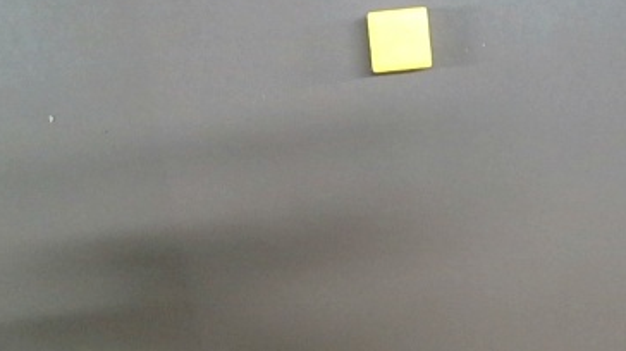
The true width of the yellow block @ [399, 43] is 2 inches.
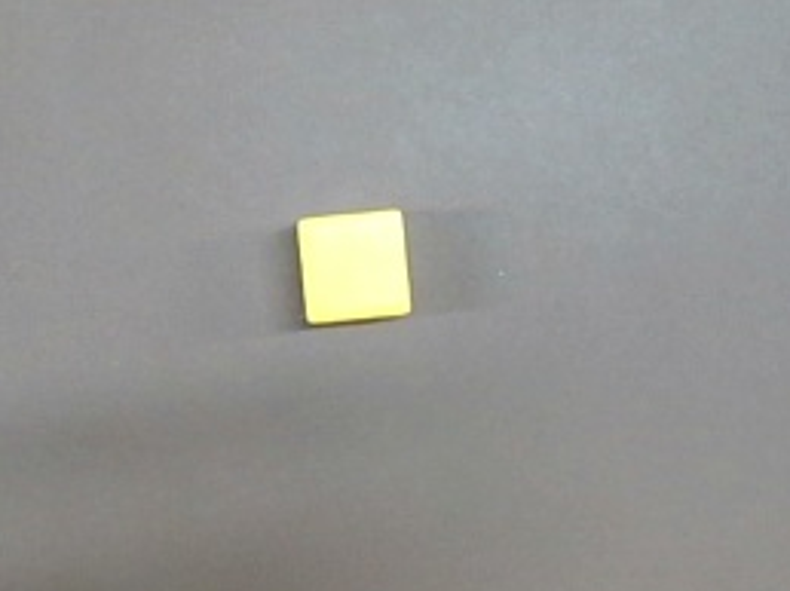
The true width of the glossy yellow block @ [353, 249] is 2 inches.
